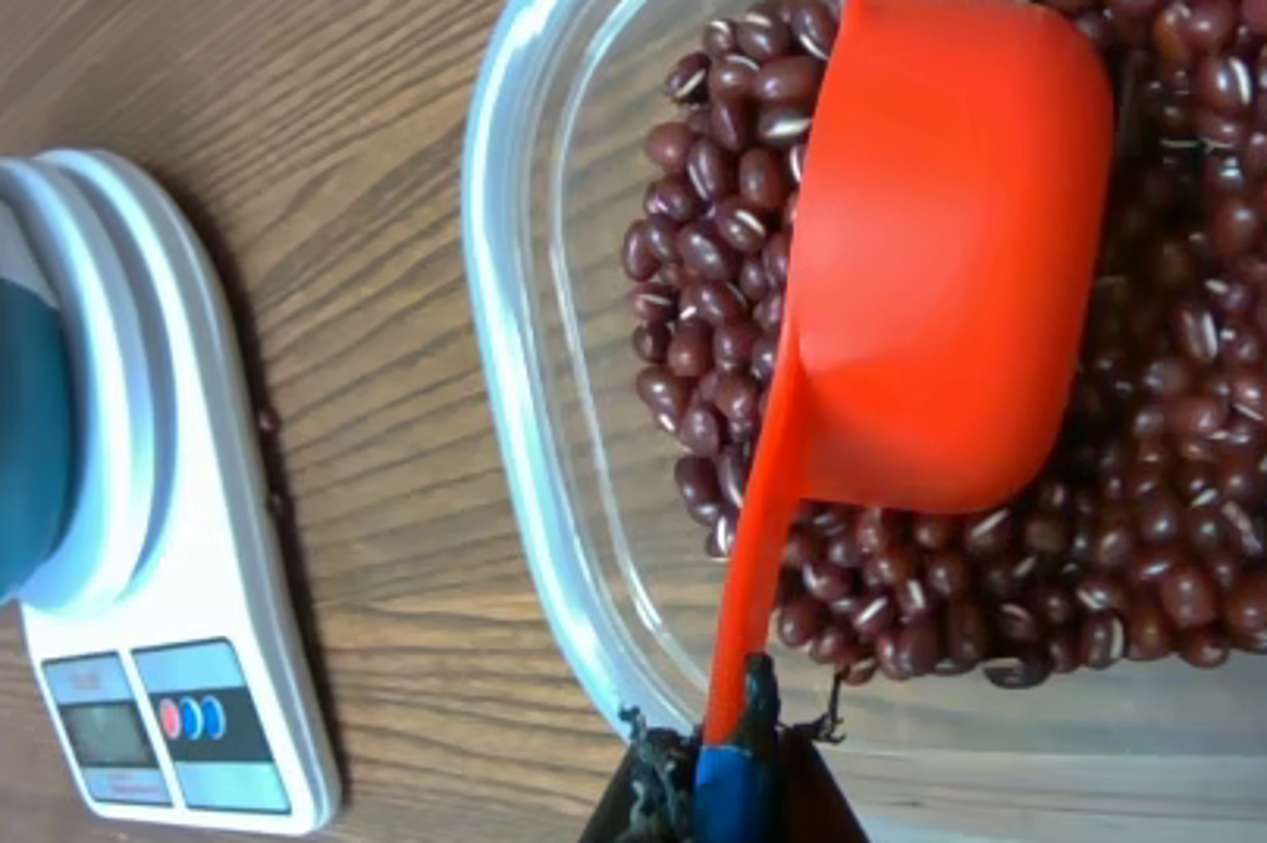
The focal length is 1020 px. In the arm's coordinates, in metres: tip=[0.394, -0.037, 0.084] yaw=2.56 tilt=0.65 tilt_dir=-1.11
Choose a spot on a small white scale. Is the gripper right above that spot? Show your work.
Small white scale: at (158, 618)
Where the gripper would land: (928, 663)
Offset right in the image ≈ -0.266 m
Offset up in the image ≈ -0.053 m (measured parallel to the ground, though from here the point appears above the landing spot)
Image right, in the arm's axes = (cos(yaw), sin(yaw)) = (cos(2.56), sin(2.56)) = (-0.836, 0.549)
Image up, in the arm's axes = (-sin(yaw), cos(yaw)) = (-0.549, -0.836)
Move = offset right × image right + offset up × image up = -0.266 × (-0.836, 0.549) + (-0.053) × (-0.549, -0.836) = (0.251, -0.102) m
Target = tip + move = (0.394, -0.037) + (0.251, -0.102) = (0.645, -0.139) m
Length of the move = √(0.251² + (-0.102)²) = 0.271 m
Lined up (within 0.02 m)? 0.271 ≥ 0.02, so no
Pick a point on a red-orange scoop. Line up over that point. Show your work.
Red-orange scoop: at (945, 236)
Where the gripper would land: (928, 663)
Offset right in the image ≈ 0.011 m
Offset up in the image ≈ 0.051 m
Image right, in the arm's axes = (cos(yaw), sin(yaw)) = (cos(2.56), sin(2.56)) = (-0.836, 0.549)
Image up, in the arm's axes = (-sin(yaw), cos(yaw)) = (-0.549, -0.836)
Move = offset right × image right + offset up × image up = 0.011 × (-0.836, 0.549) + 0.051 × (-0.549, -0.836) = (-0.037, -0.037) m
Target = tip + move = (0.394, -0.037) + (-0.037, -0.037) = (0.357, -0.074) m
Length of the move = √((-0.037)² + (-0.037)²) = 0.052 m
Already lined up (within 0.02 m)? 0.052 ≥ 0.02, so no
